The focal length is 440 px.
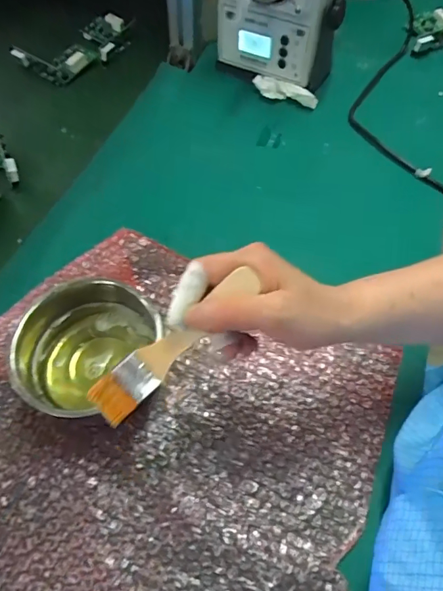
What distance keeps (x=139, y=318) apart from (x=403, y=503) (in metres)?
0.259

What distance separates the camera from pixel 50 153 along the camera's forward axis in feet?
2.024

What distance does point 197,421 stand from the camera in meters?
0.396

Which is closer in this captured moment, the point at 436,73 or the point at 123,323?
the point at 123,323

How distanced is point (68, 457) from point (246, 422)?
0.157m

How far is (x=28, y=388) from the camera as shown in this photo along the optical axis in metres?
0.351

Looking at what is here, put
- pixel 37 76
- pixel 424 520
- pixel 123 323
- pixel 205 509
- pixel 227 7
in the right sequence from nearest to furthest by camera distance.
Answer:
pixel 424 520 → pixel 205 509 → pixel 123 323 → pixel 227 7 → pixel 37 76

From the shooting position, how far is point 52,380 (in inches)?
15.18

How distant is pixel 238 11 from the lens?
0.594m

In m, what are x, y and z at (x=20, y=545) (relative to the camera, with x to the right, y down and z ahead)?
(-0.156, 0.194, 0.346)

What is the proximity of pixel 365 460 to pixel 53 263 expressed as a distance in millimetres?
428

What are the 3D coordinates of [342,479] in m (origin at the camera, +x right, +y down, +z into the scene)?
(0.101, 0.154, 0.372)

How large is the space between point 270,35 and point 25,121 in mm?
376

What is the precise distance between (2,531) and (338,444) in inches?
11.13

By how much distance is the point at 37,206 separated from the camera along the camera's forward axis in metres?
0.573

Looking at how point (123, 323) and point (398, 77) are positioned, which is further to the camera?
point (398, 77)

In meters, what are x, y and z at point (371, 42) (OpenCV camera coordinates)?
(0.258, -0.435, 0.734)

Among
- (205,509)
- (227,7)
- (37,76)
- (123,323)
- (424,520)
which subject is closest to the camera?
(424,520)

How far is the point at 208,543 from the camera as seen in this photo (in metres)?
0.346

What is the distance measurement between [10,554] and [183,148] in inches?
19.48

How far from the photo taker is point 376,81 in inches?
26.92

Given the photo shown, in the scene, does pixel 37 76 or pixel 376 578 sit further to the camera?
pixel 37 76

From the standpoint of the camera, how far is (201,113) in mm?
627
